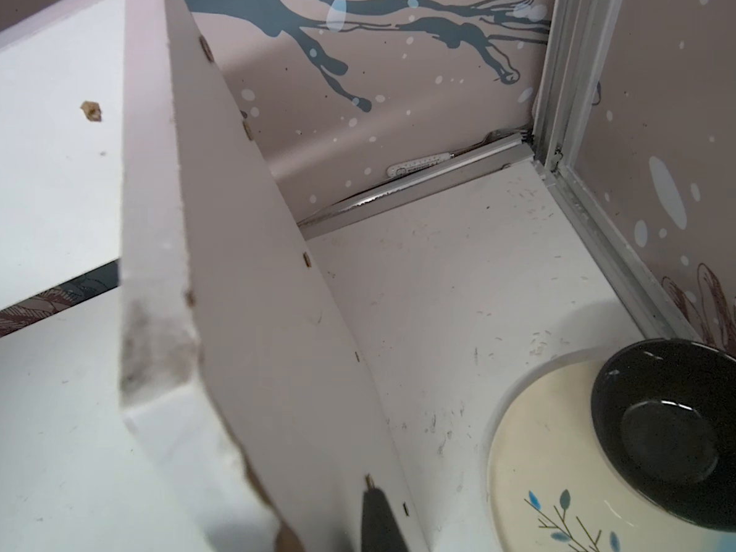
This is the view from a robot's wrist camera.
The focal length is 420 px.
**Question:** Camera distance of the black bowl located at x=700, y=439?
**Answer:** Around 339 millimetres

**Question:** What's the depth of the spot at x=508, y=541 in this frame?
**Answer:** Around 338 millimetres

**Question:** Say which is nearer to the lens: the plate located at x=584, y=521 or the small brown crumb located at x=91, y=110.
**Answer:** The small brown crumb

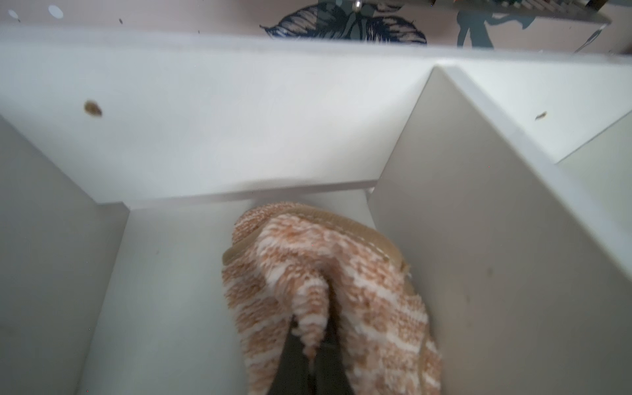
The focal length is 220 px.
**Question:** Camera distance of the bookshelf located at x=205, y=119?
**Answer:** Around 105 millimetres

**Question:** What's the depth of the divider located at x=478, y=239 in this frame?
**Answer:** Around 87 millimetres

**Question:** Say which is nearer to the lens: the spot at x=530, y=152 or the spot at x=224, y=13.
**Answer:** The spot at x=530, y=152

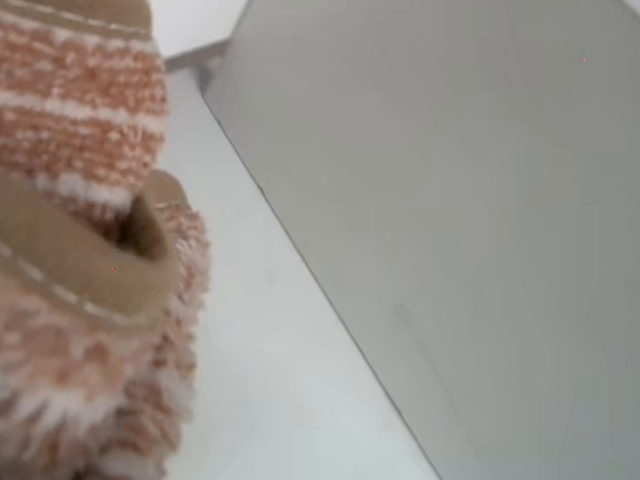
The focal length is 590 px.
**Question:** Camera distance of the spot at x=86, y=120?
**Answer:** Around 77 millimetres

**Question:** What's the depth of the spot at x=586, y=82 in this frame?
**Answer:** Around 122 millimetres

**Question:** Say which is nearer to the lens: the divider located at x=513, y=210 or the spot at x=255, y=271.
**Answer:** The divider located at x=513, y=210

